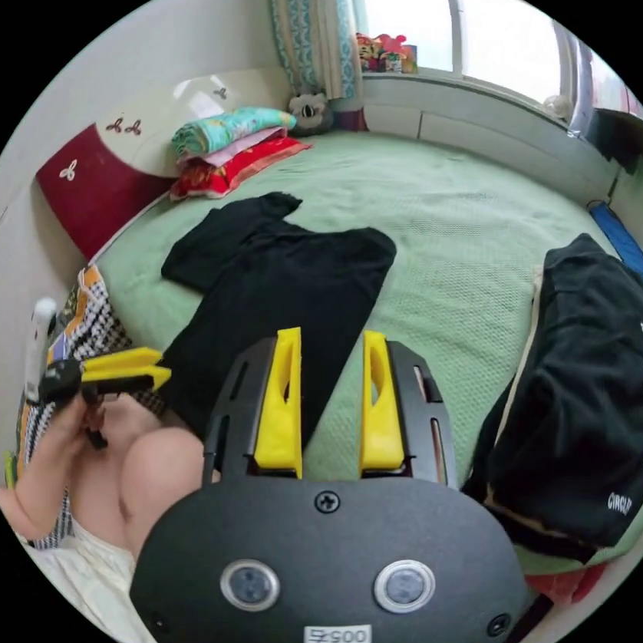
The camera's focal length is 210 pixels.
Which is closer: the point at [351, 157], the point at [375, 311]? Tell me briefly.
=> Pretty sure it's the point at [375, 311].
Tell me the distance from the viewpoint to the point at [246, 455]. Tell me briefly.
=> Estimated at 5.9cm.
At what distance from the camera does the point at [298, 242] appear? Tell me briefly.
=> 40.3cm, roughly.
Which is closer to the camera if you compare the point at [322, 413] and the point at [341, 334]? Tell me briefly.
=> Going with the point at [322, 413].
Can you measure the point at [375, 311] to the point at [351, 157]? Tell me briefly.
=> Estimated: 81.7cm.
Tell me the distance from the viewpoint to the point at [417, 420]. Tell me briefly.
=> Its depth is about 6.6cm.
